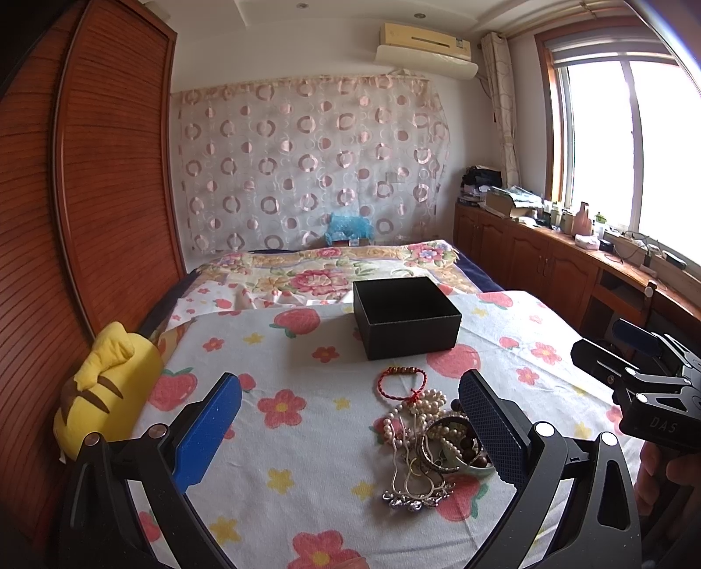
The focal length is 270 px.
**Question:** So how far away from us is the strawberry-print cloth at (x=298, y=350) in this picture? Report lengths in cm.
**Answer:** 36.6 cm

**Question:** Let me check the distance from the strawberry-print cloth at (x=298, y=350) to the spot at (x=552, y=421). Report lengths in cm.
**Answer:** 34.7 cm

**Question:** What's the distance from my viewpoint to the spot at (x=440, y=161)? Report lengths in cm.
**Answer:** 200.2 cm

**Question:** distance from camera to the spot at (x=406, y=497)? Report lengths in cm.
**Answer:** 17.5 cm

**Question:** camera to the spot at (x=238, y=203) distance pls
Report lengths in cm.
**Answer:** 196.6 cm

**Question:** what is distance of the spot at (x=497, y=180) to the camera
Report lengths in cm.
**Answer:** 188.3 cm

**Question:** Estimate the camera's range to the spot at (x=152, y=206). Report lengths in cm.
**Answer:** 90.2 cm

